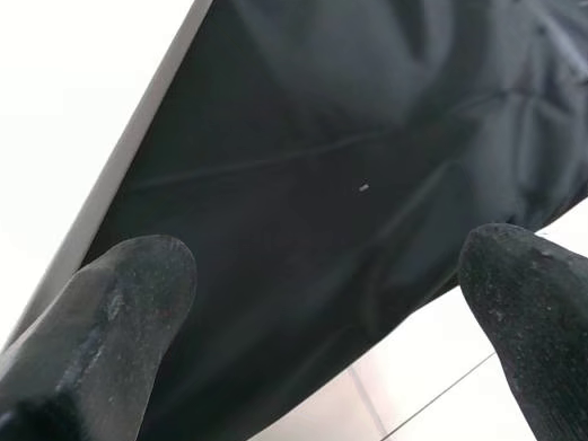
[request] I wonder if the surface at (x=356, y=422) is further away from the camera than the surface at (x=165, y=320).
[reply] yes
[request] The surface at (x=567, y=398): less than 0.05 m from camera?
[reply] no
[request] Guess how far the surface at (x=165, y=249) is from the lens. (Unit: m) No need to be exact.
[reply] 0.09 m
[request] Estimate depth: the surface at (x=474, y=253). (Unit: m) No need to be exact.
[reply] 0.10 m
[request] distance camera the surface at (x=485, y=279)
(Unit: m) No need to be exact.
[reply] 0.09 m
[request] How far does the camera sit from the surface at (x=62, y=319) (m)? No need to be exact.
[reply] 0.06 m
